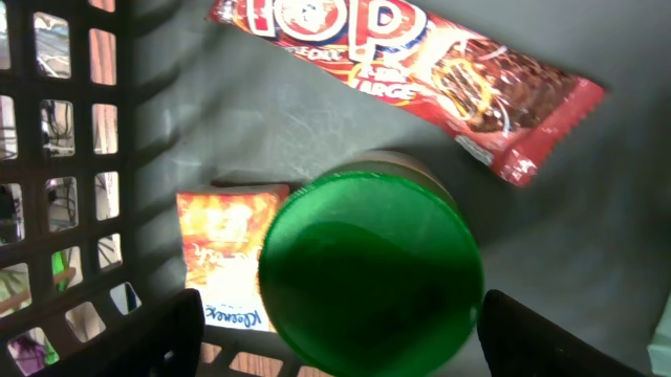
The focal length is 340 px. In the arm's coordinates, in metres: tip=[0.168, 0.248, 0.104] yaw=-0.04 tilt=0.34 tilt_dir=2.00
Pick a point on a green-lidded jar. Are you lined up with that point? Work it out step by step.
Green-lidded jar: at (369, 280)
Spot straight below the gripper: (334, 308)
Error right in the picture ≈ 0.010 m
Error up in the picture ≈ 0.010 m
Picture right, in the arm's axes = (cos(yaw), sin(yaw)) = (cos(-0.04), sin(-0.04)) = (0.999, -0.040)
Picture up, in the arm's axes = (-sin(yaw), cos(yaw)) = (0.040, 0.999)
Move = error right × picture right + error up × picture up = 0.010 × (0.999, -0.040) + 0.010 × (0.040, 0.999) = (0.010, 0.010) m
Goal = tip + move = (0.168, 0.248) + (0.010, 0.010) = (0.178, 0.258) m
Length of the move = √(0.010² + 0.010²) = 0.014 m
Lined up (within 0.02 m)? 0.014 < 0.02, so yes
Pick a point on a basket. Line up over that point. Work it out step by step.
Basket: at (63, 157)
Spot straight below the gripper: (334, 308)
Error right in the picture ≈ -0.133 m
Error up in the picture ≈ 0.037 m
Picture right, in the arm's axes = (cos(yaw), sin(yaw)) = (cos(-0.04), sin(-0.04)) = (0.999, -0.040)
Picture up, in the arm's axes = (-sin(yaw), cos(yaw)) = (0.040, 0.999)
Move = error right × picture right + error up × picture up = -0.133 × (0.999, -0.040) + 0.037 × (0.040, 0.999) = (-0.131, 0.042) m
Goal = tip + move = (0.168, 0.248) + (-0.131, 0.042) = (0.037, 0.290) m
Length of the move = √((-0.131)² + 0.042²) = 0.138 m
Lined up already (within 0.02 m)? 0.138 ≥ 0.02, so no
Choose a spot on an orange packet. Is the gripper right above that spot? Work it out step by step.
Orange packet: at (225, 249)
Spot straight below the gripper: (334, 308)
Error right in the picture ≈ -0.062 m
Error up in the picture ≈ -0.007 m, after correcting for the viewing angle (in raw pixels, the point is above the landing spot)
Picture right, in the arm's axes = (cos(yaw), sin(yaw)) = (cos(-0.04), sin(-0.04)) = (0.999, -0.040)
Picture up, in the arm's axes = (-sin(yaw), cos(yaw)) = (0.040, 0.999)
Move = error right × picture right + error up × picture up = -0.062 × (0.999, -0.040) + (-0.007) × (0.040, 0.999) = (-0.062, -0.005) m
Goal = tip + move = (0.168, 0.248) + (-0.062, -0.005) = (0.106, 0.243) m
Length of the move = √((-0.062)² + (-0.005)²) = 0.062 m
Lined up (within 0.02 m)? 0.062 ≥ 0.02, so no
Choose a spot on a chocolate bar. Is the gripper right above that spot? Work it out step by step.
Chocolate bar: at (419, 72)
Spot straight below the gripper: (334, 308)
Error right in the picture ≈ 0.025 m
Error up in the picture ≈ 0.074 m
Picture right, in the arm's axes = (cos(yaw), sin(yaw)) = (cos(-0.04), sin(-0.04)) = (0.999, -0.040)
Picture up, in the arm's axes = (-sin(yaw), cos(yaw)) = (0.040, 0.999)
Move = error right × picture right + error up × picture up = 0.025 × (0.999, -0.040) + 0.074 × (0.040, 0.999) = (0.028, 0.073) m
Goal = tip + move = (0.168, 0.248) + (0.028, 0.073) = (0.196, 0.321) m
Length of the move = √(0.028² + 0.073²) = 0.078 m
Lined up (within 0.02 m)? 0.078 ≥ 0.02, so no
